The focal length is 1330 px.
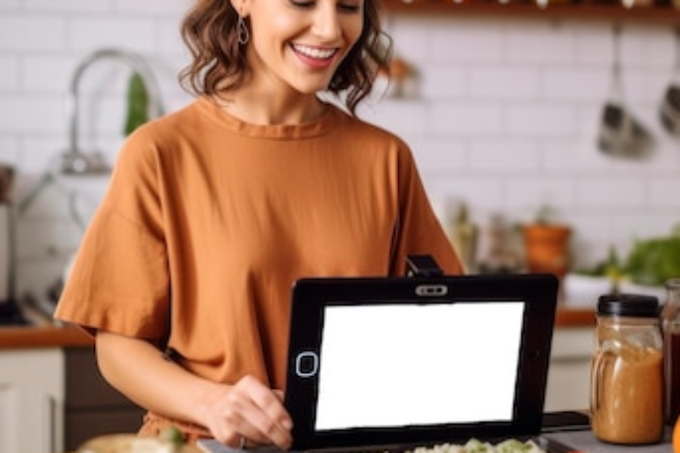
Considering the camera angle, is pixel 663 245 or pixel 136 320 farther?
pixel 663 245

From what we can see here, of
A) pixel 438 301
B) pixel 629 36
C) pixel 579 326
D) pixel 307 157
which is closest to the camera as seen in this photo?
pixel 438 301

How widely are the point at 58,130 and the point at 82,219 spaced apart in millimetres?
282

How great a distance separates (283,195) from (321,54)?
0.27 metres

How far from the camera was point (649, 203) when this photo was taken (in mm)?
4689

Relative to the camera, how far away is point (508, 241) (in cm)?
450

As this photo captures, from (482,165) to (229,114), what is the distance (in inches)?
91.1

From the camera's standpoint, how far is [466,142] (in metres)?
4.47

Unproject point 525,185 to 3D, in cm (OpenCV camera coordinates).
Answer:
(63, -14, 455)

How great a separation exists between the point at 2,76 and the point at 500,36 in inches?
65.1

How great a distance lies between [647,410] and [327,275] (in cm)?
56

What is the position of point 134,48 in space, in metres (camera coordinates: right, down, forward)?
(-0.63, -0.55, 4.06)

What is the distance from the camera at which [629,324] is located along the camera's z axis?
2022 millimetres

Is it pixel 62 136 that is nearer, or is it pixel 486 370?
pixel 486 370

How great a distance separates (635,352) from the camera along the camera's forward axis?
202cm

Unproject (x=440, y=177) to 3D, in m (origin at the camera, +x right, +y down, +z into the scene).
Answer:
(0.33, -0.16, 4.44)

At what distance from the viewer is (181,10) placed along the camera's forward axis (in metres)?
4.11

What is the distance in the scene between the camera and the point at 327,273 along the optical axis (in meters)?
2.23

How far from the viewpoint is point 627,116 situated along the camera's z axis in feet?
15.2

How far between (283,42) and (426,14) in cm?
231

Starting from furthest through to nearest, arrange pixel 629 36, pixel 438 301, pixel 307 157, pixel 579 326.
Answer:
pixel 629 36
pixel 579 326
pixel 307 157
pixel 438 301

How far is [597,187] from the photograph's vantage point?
182 inches
